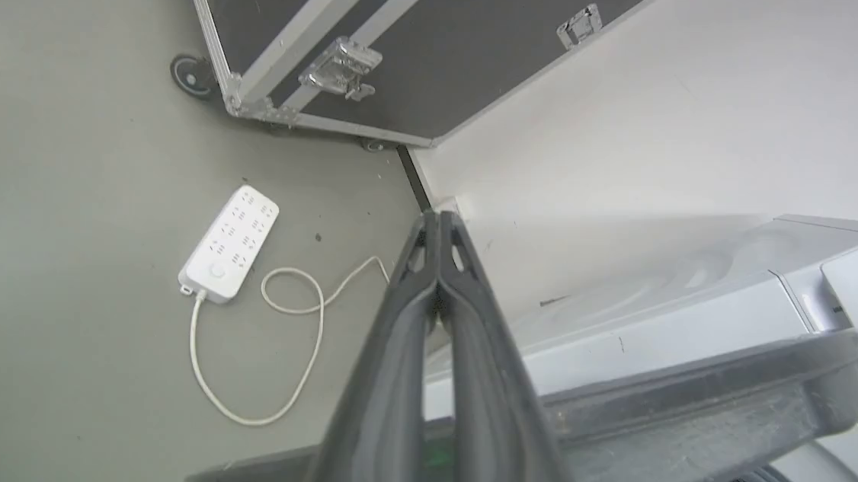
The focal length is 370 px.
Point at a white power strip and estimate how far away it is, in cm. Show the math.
Pixel: (213, 272)
Edges: (206, 233), (252, 263)
Size in pixels = √((252 - 206)² + (263 - 233)²) = 55 px
Physical size ≈ 9.8 cm
Distance = focal length × physical size / size in pixels = 370 × 9.8 / 55 = 65.9 cm
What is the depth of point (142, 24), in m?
0.805
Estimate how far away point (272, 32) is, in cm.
69.4
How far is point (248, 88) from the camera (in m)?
0.721
